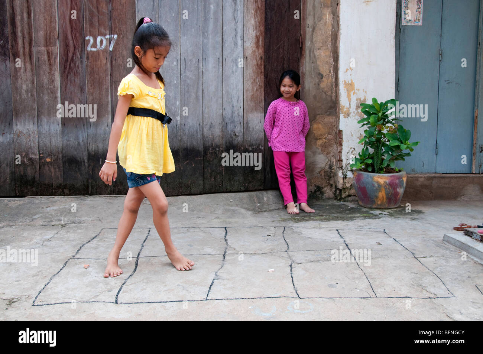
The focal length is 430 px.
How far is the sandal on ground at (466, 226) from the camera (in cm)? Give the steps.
Endpoints: (454, 230), (476, 225)
Real size ≈ 16.9 cm
Size in pixels = √((476 - 454)² + (230 - 225)²) = 23 px
Depth = focal length × real size / size in pixels = 430 × 16.9 / 23 = 316.0 cm
